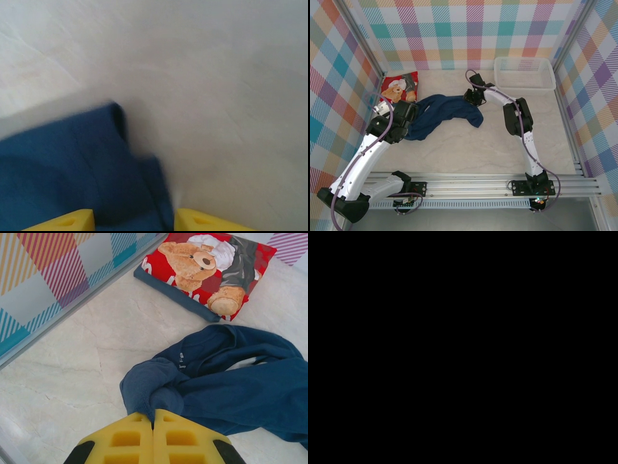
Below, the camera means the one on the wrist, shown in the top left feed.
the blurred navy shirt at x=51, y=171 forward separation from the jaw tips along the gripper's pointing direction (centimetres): 2
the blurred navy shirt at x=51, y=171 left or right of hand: left
